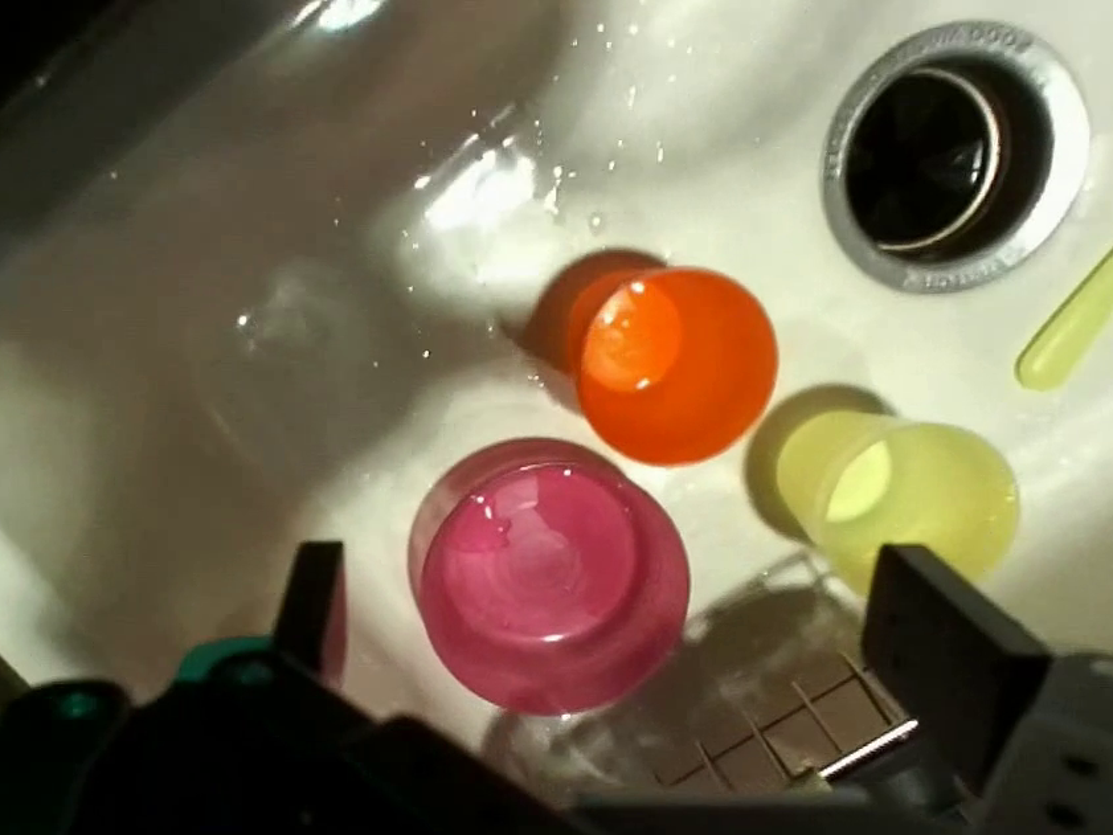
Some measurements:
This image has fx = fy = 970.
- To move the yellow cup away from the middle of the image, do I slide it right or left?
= right
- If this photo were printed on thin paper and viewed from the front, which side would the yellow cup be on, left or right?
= right
